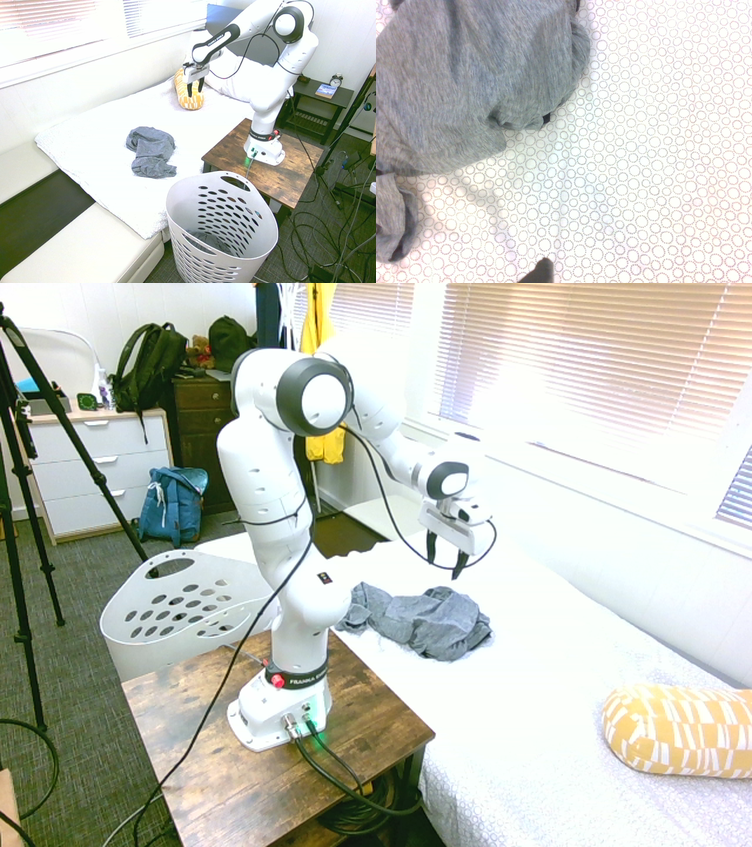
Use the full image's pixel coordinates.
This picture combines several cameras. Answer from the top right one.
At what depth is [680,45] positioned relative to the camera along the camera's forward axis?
44.5 centimetres

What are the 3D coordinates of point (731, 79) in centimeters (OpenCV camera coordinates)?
(20.4, -7.2, 44.2)

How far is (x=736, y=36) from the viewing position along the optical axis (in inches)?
17.50

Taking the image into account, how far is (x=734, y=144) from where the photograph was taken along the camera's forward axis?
1.430ft

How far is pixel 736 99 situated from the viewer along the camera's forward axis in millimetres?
440

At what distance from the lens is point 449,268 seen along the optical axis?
430 millimetres

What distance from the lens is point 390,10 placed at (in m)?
0.459

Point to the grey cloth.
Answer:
[464, 82]

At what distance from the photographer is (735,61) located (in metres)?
0.443

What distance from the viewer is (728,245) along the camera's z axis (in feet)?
1.397
